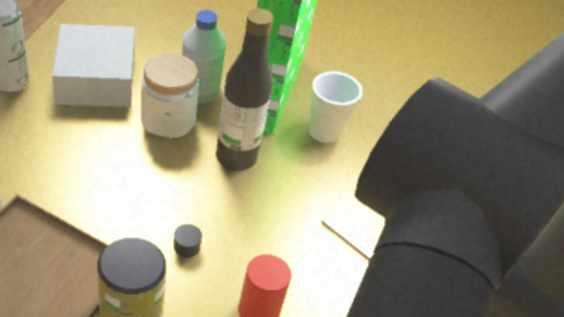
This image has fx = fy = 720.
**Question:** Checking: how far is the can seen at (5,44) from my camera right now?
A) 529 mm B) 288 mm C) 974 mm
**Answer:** C

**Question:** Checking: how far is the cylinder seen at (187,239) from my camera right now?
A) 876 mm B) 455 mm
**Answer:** A

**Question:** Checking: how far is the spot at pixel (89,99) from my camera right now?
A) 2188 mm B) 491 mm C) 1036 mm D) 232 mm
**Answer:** C

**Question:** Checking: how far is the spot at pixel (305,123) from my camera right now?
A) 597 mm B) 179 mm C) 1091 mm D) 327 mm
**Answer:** C

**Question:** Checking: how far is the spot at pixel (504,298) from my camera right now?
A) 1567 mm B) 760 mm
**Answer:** B

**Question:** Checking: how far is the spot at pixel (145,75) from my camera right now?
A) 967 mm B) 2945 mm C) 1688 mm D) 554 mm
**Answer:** A

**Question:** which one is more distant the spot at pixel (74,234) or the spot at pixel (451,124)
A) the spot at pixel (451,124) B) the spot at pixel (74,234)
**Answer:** B

